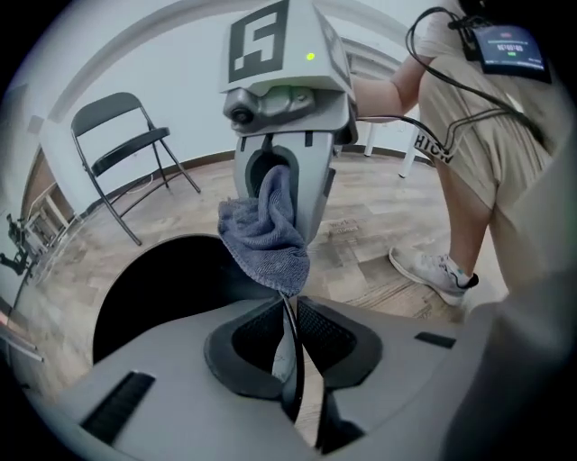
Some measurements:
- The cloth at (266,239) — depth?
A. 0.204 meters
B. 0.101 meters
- B.
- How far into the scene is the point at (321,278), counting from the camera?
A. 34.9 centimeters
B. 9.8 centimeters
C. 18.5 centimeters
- A.
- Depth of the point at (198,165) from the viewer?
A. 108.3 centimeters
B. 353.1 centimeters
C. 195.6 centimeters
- A.
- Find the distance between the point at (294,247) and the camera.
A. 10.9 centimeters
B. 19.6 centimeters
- A.
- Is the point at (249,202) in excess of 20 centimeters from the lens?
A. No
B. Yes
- A.
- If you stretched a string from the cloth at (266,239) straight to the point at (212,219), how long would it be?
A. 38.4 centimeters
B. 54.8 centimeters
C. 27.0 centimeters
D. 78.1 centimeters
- B.
